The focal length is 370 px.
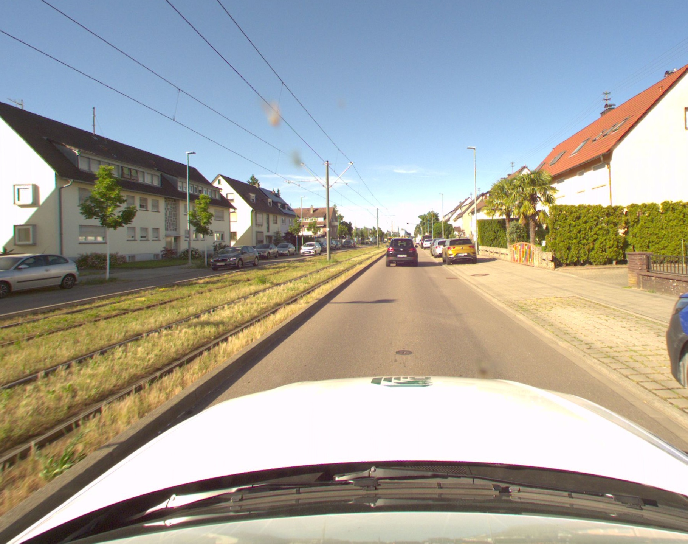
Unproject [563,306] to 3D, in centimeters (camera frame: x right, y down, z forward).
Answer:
(470, 75, 732)

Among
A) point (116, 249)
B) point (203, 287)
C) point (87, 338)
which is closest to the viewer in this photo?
point (87, 338)

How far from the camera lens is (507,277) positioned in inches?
502

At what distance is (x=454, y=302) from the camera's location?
344 inches

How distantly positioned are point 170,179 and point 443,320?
130 feet

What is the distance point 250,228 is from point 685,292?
5653cm

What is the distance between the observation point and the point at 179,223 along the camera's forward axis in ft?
131

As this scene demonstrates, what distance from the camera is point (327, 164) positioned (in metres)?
26.1

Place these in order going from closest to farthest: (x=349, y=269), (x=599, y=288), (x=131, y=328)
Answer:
1. (x=131, y=328)
2. (x=599, y=288)
3. (x=349, y=269)

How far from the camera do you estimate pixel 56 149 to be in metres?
28.7

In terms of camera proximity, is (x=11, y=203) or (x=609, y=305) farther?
(x=11, y=203)

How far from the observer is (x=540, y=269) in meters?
14.1

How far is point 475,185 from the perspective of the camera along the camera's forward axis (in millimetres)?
27827

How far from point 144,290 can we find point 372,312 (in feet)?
29.4

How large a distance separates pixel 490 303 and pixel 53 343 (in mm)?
8044

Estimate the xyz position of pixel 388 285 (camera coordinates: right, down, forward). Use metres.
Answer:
(1.56, 0.44, 12.13)

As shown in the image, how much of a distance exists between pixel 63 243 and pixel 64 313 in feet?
72.9

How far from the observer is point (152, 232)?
119 ft

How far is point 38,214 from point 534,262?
30.9m

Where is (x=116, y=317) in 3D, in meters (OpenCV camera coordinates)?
(-4.64, 0.89, 8.56)

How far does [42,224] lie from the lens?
27136 millimetres

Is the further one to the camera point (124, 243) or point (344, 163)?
point (124, 243)

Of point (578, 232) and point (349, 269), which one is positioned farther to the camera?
point (349, 269)
